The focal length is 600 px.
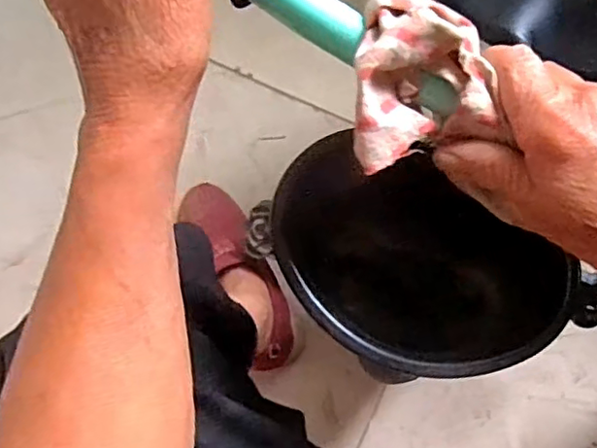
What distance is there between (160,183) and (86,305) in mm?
56

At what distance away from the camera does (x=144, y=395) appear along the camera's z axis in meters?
0.280

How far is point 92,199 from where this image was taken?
0.270m

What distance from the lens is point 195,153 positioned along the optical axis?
0.810m

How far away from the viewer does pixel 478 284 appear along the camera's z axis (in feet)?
1.343

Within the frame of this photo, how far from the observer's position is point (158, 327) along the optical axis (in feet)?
0.934

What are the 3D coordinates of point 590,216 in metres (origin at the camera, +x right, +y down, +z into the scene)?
(0.120, -0.003, 0.226)

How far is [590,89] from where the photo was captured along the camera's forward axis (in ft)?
0.765

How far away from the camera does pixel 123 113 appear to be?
26.5 centimetres

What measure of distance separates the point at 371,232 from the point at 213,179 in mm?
443

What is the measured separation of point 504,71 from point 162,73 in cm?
14.3

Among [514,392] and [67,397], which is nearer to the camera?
[67,397]

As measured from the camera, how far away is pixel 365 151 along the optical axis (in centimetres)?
24.5

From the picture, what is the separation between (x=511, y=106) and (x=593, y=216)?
0.194 feet

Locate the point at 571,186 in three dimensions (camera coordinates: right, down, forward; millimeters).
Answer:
(112, -15, 228)

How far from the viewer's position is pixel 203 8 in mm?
261

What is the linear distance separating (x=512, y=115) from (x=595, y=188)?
0.048m

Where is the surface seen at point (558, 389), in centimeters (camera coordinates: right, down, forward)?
(30.8, 19.6, 66.6)

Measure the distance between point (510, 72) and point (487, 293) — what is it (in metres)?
0.205

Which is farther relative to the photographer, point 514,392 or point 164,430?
point 514,392
